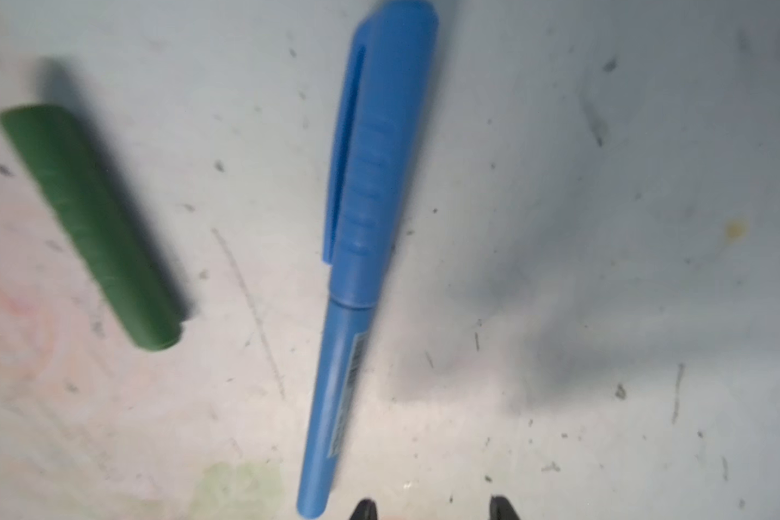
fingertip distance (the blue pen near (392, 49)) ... 99 mm
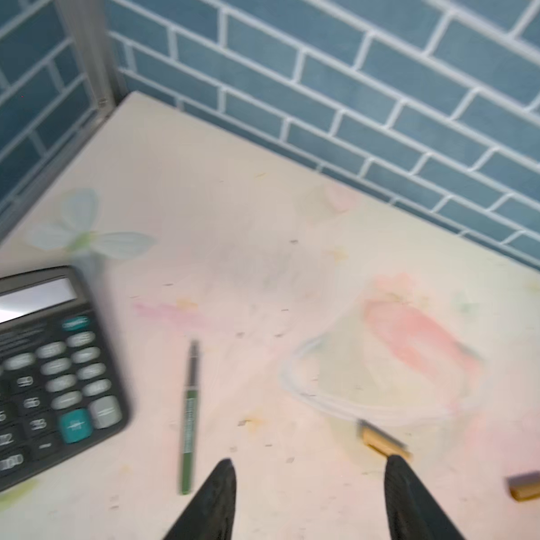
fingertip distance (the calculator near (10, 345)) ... 290 mm
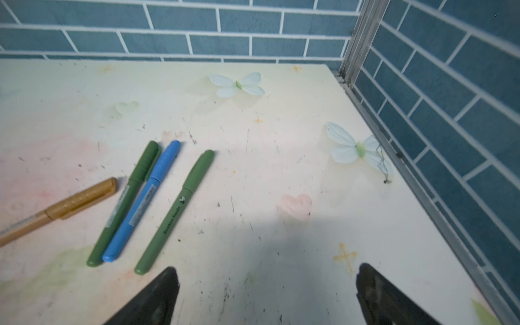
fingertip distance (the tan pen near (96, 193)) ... 203 mm
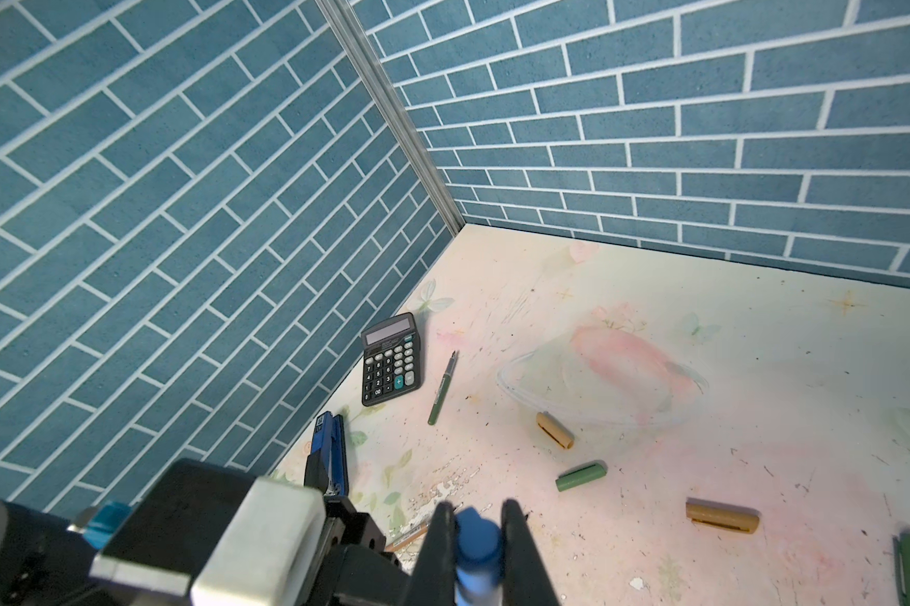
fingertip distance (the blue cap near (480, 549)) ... 16 mm
